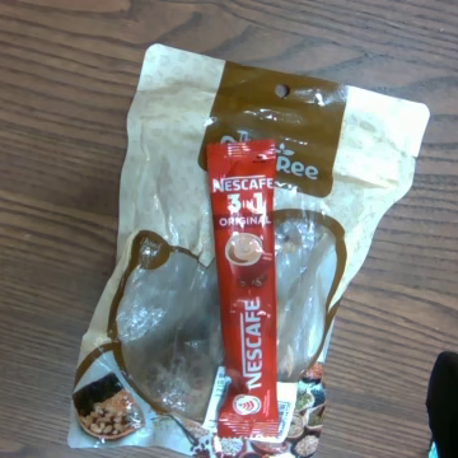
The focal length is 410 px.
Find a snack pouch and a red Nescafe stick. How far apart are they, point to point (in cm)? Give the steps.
Snack pouch: at (344, 131), depth: about 21.7 cm
Red Nescafe stick: at (239, 160), depth: about 20.1 cm
Difference across the image: about 5.9 cm
Depth difference = 21.7 - 20.1 = 1.6 cm
Straight-line distance = sqrt(difference across the image^2 + depth difference^2) = sqrt(5.9^2 + 1.6^2) = 6.1 cm
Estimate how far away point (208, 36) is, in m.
0.224
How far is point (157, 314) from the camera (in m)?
0.228
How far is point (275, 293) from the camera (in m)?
0.209
